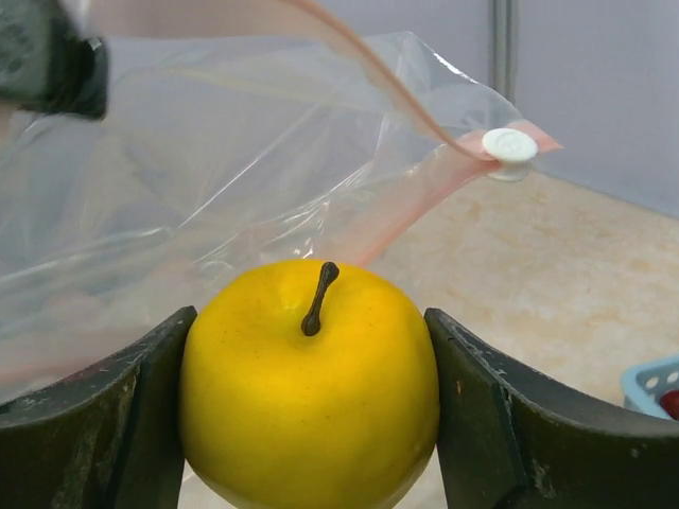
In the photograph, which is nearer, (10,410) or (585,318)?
(10,410)

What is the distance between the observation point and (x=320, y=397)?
3.89 inches

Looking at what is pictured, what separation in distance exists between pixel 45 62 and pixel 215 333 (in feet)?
0.22

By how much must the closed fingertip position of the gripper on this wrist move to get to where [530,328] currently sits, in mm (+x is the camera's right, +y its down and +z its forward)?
(200, 53, 316)

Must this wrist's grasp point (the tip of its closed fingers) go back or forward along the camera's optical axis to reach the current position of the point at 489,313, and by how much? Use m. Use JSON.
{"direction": "forward", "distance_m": 0.345}

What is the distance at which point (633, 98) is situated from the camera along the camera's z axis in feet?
2.00

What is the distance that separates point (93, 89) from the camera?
7.5 centimetres

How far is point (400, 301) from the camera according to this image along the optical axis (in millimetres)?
124

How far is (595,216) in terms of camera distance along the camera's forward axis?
2.048ft

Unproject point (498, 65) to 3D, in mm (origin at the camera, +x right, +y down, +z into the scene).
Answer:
(266, -319, 776)

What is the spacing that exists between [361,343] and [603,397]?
0.36 meters

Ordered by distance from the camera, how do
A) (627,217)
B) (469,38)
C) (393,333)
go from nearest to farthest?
(393,333), (627,217), (469,38)

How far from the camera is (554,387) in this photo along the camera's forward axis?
3.50 inches

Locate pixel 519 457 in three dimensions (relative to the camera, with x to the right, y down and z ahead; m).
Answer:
(0.032, 0.036, 0.081)

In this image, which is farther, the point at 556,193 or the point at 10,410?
the point at 556,193

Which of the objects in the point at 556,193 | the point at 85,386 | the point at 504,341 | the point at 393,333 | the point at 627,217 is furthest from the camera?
the point at 556,193

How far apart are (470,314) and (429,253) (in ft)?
0.44

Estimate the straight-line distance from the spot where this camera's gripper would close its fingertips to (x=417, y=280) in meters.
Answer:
0.43

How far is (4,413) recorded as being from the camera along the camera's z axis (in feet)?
0.23

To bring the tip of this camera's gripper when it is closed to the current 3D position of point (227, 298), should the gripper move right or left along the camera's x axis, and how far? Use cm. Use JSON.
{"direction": "left", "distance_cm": 2.3}

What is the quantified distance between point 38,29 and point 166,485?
99 millimetres

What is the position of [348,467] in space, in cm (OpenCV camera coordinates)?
(0.2, 4.5, 9.7)

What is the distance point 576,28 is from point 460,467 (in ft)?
2.36

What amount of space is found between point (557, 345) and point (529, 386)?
0.39 metres

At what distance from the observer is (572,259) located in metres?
0.55

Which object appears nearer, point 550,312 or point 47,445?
point 47,445

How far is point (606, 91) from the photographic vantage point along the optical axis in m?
0.64
